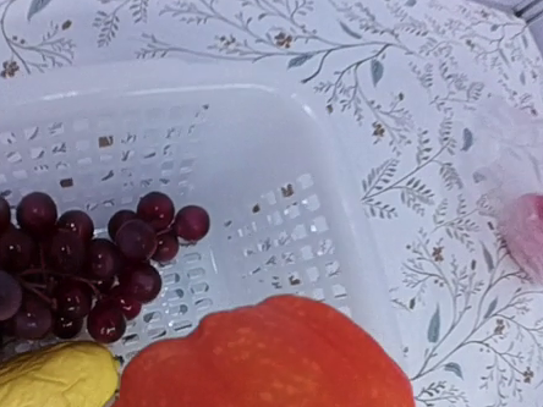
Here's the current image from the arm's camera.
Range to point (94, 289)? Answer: 18.5 cm
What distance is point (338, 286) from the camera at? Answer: 17.4 cm
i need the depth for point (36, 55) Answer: 24.0 cm
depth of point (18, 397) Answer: 14.7 cm
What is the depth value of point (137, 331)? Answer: 22.3 cm
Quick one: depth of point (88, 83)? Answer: 14.4 cm
